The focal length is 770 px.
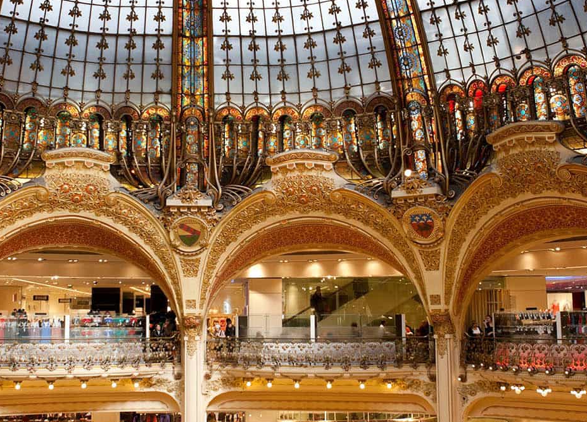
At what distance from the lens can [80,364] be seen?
27813 mm

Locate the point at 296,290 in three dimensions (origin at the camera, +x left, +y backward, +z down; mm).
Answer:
(-141, -35979, 3673)

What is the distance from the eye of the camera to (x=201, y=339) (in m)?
29.5

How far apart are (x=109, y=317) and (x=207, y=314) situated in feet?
12.2

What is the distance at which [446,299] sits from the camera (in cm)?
2776

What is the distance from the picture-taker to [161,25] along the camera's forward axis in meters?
28.7

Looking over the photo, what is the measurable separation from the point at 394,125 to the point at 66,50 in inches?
491

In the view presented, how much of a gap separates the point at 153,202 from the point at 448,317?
11.5 metres

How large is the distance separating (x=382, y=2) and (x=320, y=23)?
250 cm

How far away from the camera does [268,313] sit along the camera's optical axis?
106 feet

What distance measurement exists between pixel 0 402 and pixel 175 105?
12746mm

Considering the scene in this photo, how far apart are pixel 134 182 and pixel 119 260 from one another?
7604mm

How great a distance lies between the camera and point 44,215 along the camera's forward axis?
91.9 feet

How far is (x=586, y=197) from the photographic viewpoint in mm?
24489

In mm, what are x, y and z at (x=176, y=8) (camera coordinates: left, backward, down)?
(4316, -28241, -7454)

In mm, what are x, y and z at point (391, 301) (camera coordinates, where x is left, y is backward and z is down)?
(-4513, -36175, 4206)

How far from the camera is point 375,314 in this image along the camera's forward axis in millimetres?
33685

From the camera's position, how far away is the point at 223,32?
1143 inches
